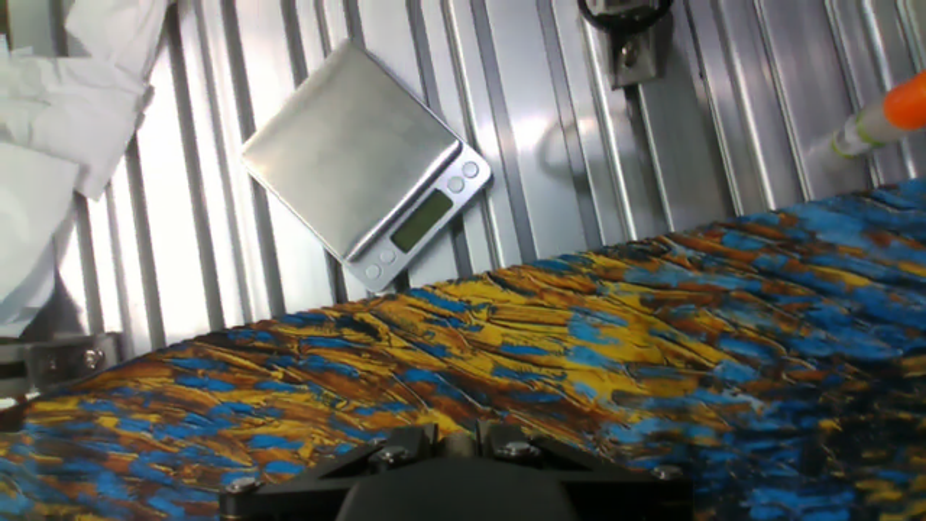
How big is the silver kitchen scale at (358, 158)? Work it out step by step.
True size ≈ 12.1 cm
Opposite edges: (291, 97), (436, 234)
Size in the image = √((436 - 291)² + (234 - 97)²) = 199 px
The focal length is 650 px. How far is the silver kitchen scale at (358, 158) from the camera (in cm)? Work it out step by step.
Depth = focal length × true size / size in the image = 650 × 12.1 / 199 = 39.5 cm
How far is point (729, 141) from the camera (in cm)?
38.4
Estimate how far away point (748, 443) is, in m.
0.366
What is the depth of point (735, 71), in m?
0.387
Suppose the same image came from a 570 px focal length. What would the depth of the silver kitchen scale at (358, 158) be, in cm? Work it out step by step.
Depth = focal length × true size / size in the image = 570 × 12.1 / 199 = 34.7 cm
